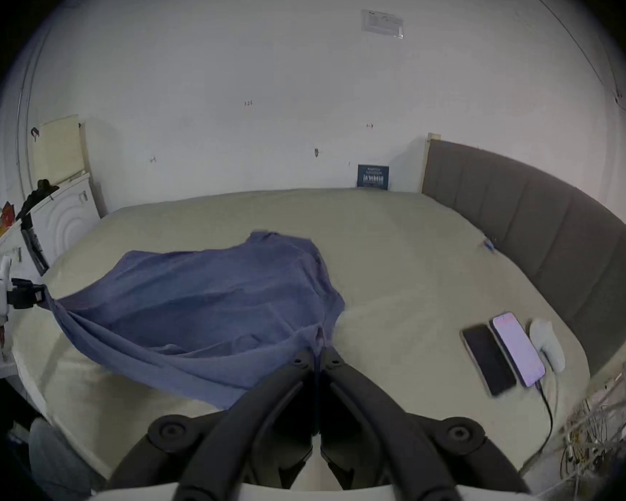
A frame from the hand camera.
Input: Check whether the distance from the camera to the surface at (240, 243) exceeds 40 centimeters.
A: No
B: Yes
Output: B
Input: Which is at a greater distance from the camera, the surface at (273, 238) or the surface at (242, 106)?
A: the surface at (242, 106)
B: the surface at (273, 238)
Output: A
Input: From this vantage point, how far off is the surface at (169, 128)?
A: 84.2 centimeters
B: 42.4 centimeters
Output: A
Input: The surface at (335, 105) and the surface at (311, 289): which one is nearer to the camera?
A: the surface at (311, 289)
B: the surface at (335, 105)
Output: A
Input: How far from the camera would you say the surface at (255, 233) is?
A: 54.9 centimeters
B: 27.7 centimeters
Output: A
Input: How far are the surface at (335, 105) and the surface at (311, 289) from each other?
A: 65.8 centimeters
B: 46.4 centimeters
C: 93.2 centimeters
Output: C
